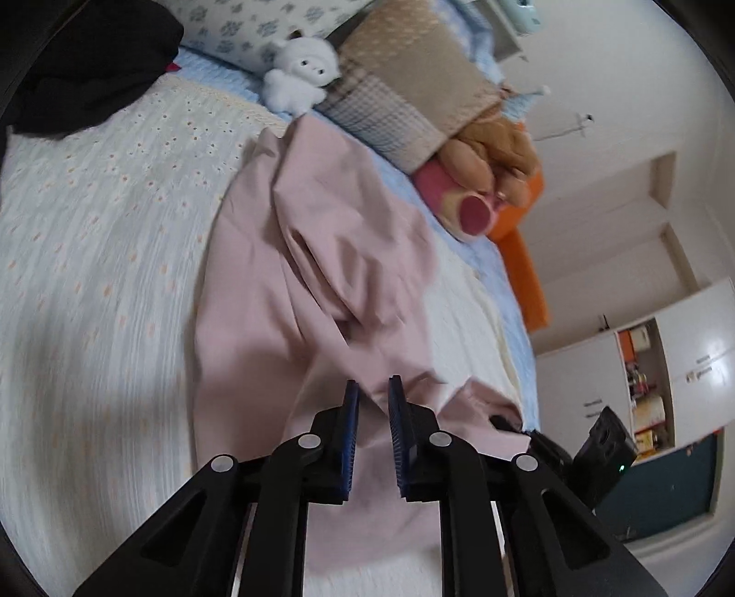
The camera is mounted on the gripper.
What distance is the spot at (x=213, y=442) from the camera at? In inches, please.
6.8 inches
How far does the camera sit from the spot at (x=291, y=247)? In inches, please.
10.0 inches
what is distance of the spot at (x=604, y=318) to the camera
In inches, please.
69.8 inches
Would you say the spot at (x=575, y=247) is behind the spot at (x=383, y=274), depth-wise, from the camera's view?
yes
which is deeper the spot at (x=131, y=381) or the spot at (x=539, y=370)
the spot at (x=539, y=370)
